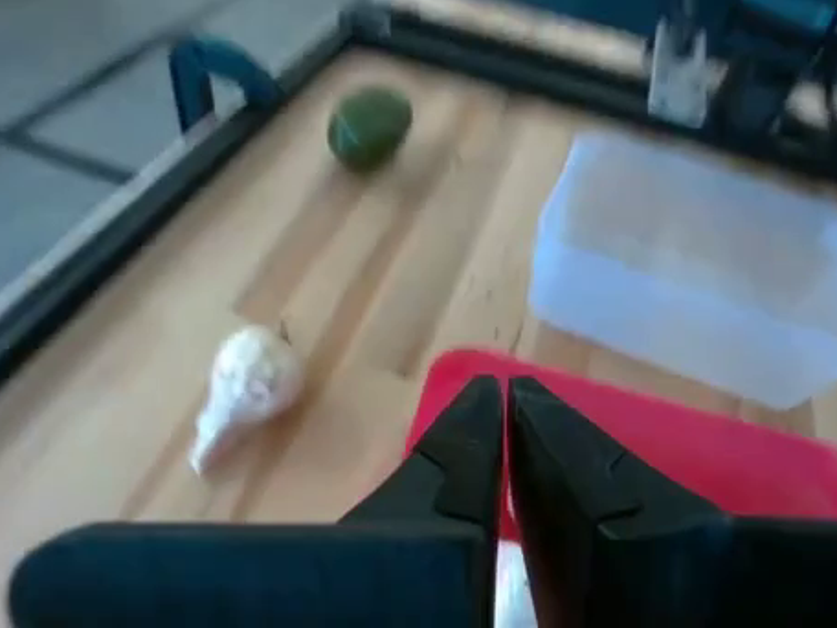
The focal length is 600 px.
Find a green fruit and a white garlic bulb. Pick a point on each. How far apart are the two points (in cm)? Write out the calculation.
Green fruit: at (369, 122), depth ≈ 41.8 cm
White garlic bulb: at (256, 381), depth ≈ 27.1 cm
Difference in the image plane ≈ 16.6 cm
Depth difference = 41.8 - 27.1 = 14.7 cm
Total distance = sqrt(difference in the image plane^2 + depth difference^2) = sqrt(16.6^2 + 14.7^2) = 22.2 cm
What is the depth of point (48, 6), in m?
2.324
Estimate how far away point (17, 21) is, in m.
2.217
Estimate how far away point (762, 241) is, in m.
0.403
